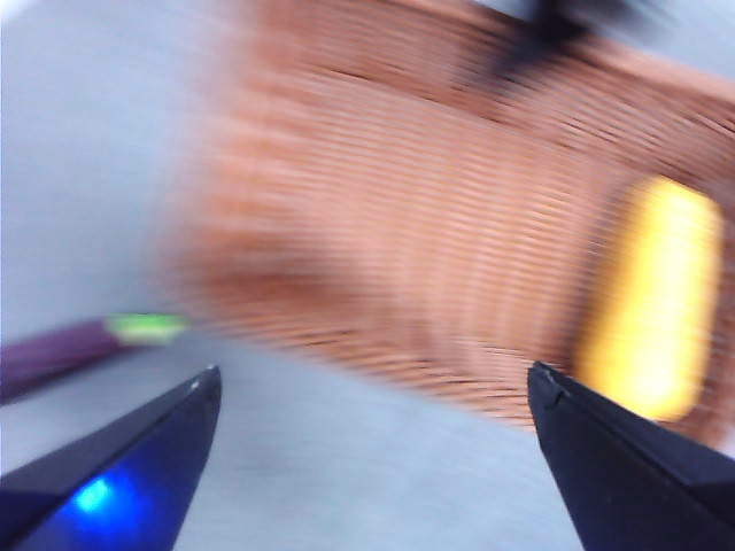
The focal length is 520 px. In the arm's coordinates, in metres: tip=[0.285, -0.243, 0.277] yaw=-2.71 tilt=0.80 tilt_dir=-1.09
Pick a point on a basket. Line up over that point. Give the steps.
Basket: pixel (436, 230)
Spot straight below the gripper: (397, 473)
Gap right in the picture ≈ 0.031 m
Gap up in the picture ≈ 0.144 m
Picture right, in the arm's axes = (cos(yaw), sin(yaw)) = (cos(-2.71), sin(-2.71)) = (-0.908, -0.418)
Picture up, in the arm's axes = (-sin(yaw), cos(yaw)) = (0.418, -0.908)
Move = gap right × picture right + gap up × picture up = 0.031 × (-0.908, -0.418) + 0.144 × (0.418, -0.908) = (0.032, -0.144) m
Goal = tip + move = (0.285, -0.243) + (0.032, -0.144) = (0.317, -0.387) m
Length of the move = √(0.032² + (-0.144)²) = 0.148 m
Lined up before the move (within 0.02 m)? 0.148 ≥ 0.02, so no
